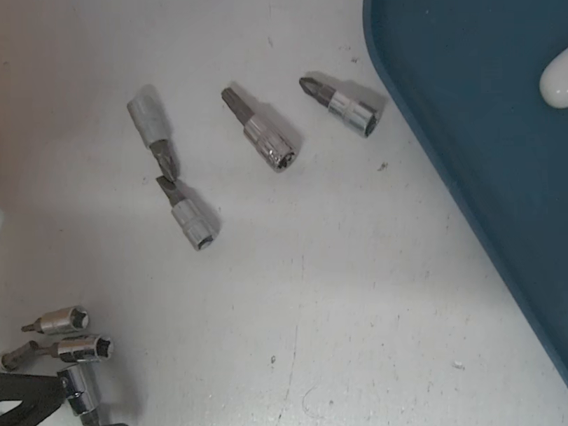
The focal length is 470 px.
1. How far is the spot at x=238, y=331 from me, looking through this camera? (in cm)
19.2 centimetres
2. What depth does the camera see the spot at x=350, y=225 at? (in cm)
18.3 centimetres
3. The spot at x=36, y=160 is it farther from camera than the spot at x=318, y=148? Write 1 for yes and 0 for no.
1
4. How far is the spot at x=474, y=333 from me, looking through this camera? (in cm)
17.0 centimetres
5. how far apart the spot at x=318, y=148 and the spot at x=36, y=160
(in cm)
12.9 centimetres
